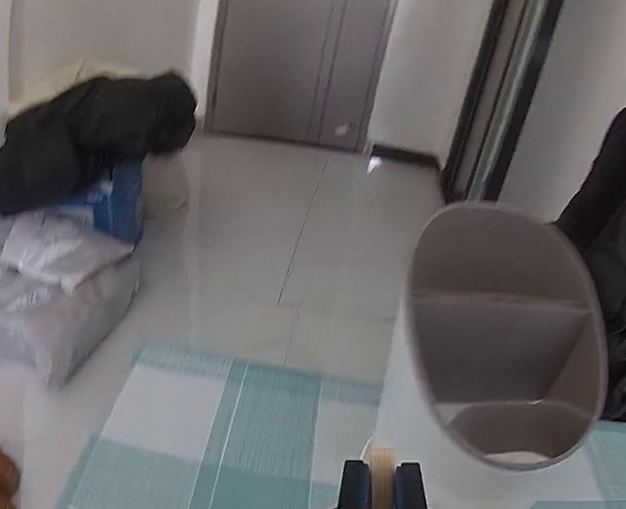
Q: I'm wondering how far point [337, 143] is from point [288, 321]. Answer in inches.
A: 61.3 in
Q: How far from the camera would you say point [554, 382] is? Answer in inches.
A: 9.1 in
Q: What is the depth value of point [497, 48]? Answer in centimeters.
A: 179.5 cm
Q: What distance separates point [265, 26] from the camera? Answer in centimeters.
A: 219.1 cm
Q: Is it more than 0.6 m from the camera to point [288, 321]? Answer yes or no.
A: Yes
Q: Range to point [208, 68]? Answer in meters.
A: 2.288 m
